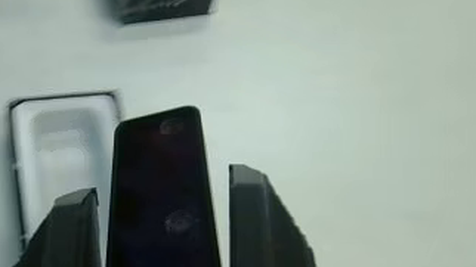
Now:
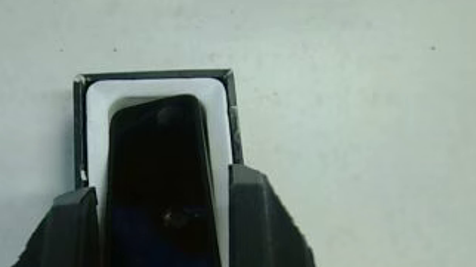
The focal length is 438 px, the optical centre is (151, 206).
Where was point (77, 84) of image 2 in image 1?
[7, 107]
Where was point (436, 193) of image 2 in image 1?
[265, 165]
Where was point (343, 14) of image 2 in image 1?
[193, 53]
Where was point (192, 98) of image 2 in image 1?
[91, 110]
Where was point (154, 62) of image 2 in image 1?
[64, 92]
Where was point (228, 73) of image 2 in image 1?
[116, 91]
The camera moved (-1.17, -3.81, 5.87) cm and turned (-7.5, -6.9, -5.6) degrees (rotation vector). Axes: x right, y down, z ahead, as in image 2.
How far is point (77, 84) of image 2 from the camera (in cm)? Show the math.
Match in image 1: (7, 107)
Lens distortion: small
Corrected for the turn = (7, 107) rotated by (7.5, 6.9, 5.6) degrees = (72, 37)
Parallax in y = 37 - 84 = -47 px
Pixels from centre = 37 - 206 = -169 px
Depth = (focal length * move down - pixels from centre * move ahead) / parallax = (438 * (-3.81) - (-169) * 5.87) / (-47) = (-1668.78 - (-992.03)) / (-47) = -676.75 / (-47) = 14.4 cm
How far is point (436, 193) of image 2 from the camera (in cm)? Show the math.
Match in image 1: (265, 165)
Lens distortion: small
Corrected for the turn = (265, 165) rotated by (7.5, 6.9, 5.6) degrees = (333, 118)
Parallax in x = 333 - 436 = -103 px
Pixels from centre = 333 - 151 = 182 px
Depth = (focal length * move right - pixels from centre * move ahead) / parallax = (438 * (-1.17) - 182 * 5.87) / (-103) = (-512.46 - 1068.34) / (-103) = -1580.8 / (-103) = 15.3 cm
